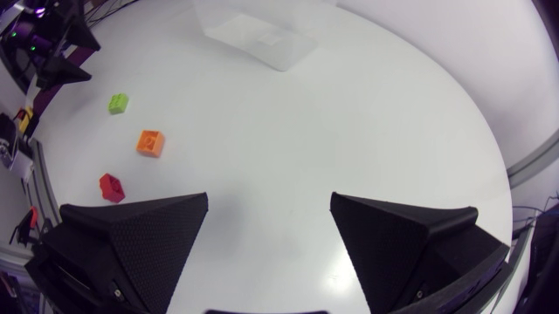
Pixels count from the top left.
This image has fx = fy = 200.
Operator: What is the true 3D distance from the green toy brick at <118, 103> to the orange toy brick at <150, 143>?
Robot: 13.2 cm
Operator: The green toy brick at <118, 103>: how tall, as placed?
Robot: 2.0 cm
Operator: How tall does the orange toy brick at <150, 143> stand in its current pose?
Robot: 2.1 cm
